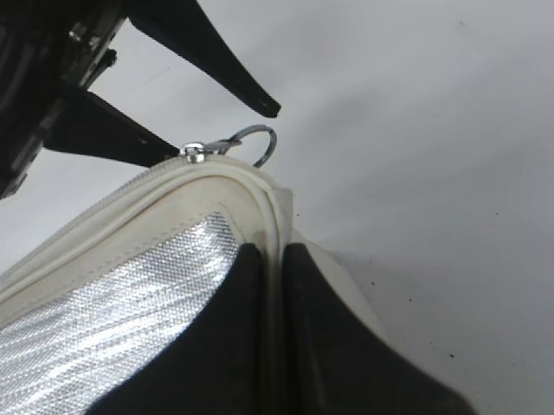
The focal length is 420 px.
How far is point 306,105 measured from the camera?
10.06 inches

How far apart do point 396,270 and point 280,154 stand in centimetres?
9.4

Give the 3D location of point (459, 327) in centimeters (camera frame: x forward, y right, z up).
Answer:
(18.6, 7.8, -5.9)

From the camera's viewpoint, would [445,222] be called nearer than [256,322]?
No

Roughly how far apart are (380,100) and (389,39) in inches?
1.62

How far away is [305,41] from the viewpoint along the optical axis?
0.273 m

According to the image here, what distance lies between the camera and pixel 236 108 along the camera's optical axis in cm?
27.4

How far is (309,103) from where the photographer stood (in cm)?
25.6

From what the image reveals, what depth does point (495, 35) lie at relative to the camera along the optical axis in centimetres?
22.9

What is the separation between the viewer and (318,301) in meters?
0.087

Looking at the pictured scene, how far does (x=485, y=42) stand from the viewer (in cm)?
22.9

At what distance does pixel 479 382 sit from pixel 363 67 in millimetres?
172

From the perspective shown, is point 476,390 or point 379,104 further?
point 379,104

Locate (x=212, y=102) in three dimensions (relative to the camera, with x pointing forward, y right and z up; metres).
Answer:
(0.283, -0.044, 0.060)

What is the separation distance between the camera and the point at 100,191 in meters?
0.292

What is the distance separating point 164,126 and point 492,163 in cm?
20.2

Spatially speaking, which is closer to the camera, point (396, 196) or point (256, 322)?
point (256, 322)
